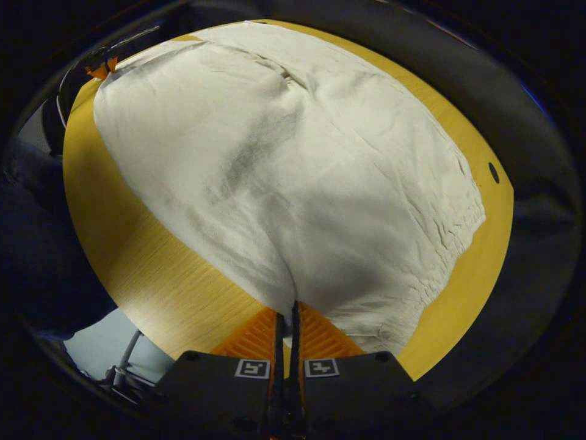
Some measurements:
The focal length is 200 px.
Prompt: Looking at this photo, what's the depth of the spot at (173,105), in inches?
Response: about 5.5in

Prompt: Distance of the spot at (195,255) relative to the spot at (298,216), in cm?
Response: about 8.2cm

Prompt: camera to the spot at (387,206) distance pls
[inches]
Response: about 6.1in

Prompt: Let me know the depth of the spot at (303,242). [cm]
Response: about 14.0cm

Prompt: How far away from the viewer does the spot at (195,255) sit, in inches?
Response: about 4.9in

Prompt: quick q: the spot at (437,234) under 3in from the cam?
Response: no

